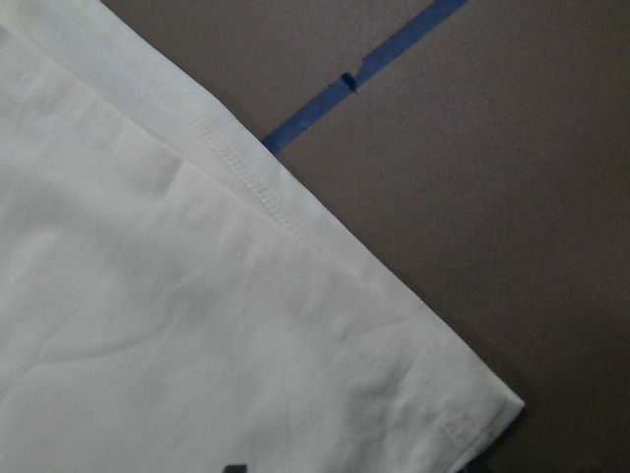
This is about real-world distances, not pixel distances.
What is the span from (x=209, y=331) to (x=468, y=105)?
0.449 feet

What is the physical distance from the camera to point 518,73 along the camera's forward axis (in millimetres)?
177

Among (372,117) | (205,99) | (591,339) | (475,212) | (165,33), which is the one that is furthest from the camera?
(165,33)

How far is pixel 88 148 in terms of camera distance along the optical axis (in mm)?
231

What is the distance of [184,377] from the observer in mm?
182

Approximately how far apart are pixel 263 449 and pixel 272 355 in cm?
3.3

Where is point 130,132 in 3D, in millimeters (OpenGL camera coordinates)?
(-92, 51, -225)

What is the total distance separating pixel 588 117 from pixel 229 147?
142 mm

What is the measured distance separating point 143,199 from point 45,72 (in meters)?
0.117

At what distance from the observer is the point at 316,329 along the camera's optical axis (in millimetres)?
172

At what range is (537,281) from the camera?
156 millimetres

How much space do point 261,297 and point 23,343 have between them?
11.9 cm

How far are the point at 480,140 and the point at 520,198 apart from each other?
2.7 cm

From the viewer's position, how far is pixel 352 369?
0.164 m

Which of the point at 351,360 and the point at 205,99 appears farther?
the point at 205,99

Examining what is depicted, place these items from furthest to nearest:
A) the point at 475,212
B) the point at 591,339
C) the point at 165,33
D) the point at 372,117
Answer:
the point at 165,33 → the point at 372,117 → the point at 475,212 → the point at 591,339

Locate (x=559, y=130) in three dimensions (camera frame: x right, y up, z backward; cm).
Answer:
(8.9, 3.8, -16.6)

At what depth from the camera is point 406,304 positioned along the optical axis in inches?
6.51

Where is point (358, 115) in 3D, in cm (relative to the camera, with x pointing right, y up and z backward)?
(1.8, 5.1, -19.3)

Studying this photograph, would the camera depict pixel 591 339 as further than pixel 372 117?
No

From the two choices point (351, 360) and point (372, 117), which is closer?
point (351, 360)

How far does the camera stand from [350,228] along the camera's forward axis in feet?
0.595

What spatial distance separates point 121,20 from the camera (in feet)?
0.832
